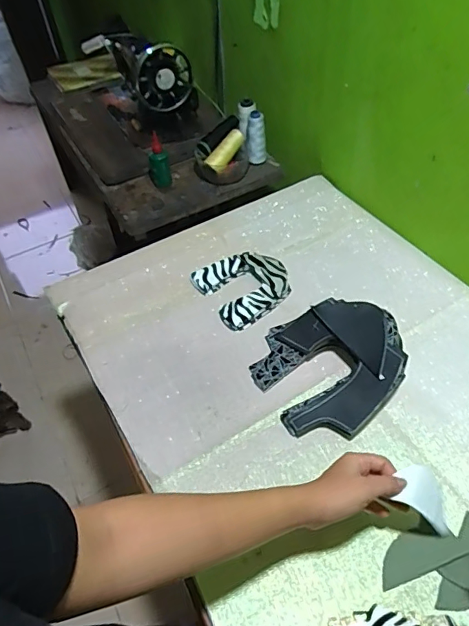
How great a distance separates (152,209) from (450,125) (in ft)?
1.952

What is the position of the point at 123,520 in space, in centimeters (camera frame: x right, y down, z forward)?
(-8.7, 16.2, 36.8)

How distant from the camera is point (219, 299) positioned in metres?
0.806

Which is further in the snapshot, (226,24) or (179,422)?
(226,24)

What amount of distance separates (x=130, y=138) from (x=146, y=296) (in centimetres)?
55.0

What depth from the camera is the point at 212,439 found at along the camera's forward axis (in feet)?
2.110

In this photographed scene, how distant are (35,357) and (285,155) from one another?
3.779 feet

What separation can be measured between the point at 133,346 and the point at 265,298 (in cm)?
23.1

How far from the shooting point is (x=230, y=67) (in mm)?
1150

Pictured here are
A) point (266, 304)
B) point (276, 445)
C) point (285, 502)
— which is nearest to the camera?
point (285, 502)

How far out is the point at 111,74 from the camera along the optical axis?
1427mm

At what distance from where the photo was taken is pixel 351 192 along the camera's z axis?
3.275 ft

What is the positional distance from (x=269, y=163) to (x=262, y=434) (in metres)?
0.701

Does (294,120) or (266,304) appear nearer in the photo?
(266,304)

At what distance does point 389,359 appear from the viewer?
0.641 meters

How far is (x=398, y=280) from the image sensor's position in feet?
2.661

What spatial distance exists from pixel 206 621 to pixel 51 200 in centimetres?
239.1

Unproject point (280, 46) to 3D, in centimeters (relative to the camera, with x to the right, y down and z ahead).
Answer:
(9.9, -57.1, 101.2)

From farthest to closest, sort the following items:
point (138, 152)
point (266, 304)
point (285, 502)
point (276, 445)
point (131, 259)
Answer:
point (138, 152) > point (131, 259) > point (266, 304) > point (276, 445) > point (285, 502)

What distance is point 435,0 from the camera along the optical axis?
65.3 cm

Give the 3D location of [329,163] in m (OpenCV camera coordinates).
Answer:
(0.203, -0.318, 1.002)

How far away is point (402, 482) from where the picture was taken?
1.625ft

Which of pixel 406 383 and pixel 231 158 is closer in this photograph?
pixel 406 383
